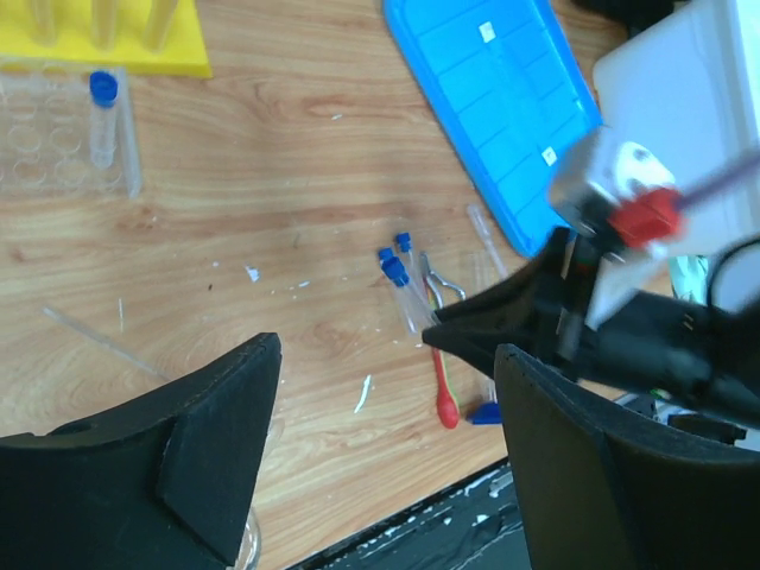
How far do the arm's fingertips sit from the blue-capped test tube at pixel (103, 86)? The fingertips are 213 mm from the blue-capped test tube at pixel (103, 86).
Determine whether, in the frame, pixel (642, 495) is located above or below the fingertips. In the frame, pixel (642, 495) is below the fingertips.
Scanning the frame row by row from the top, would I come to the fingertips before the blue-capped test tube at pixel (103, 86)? No.
